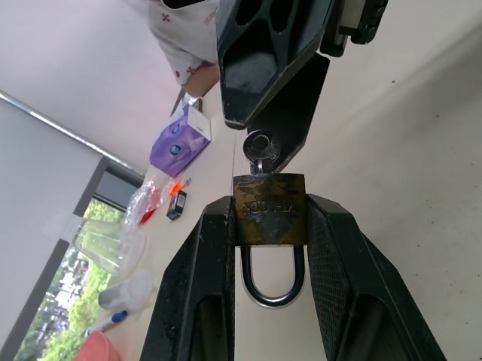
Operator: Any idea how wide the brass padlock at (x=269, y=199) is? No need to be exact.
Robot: 2 cm
